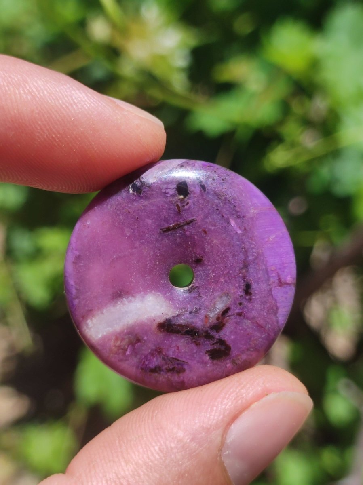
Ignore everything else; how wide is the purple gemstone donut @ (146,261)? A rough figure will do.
3 cm

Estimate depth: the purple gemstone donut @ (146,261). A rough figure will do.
8 cm

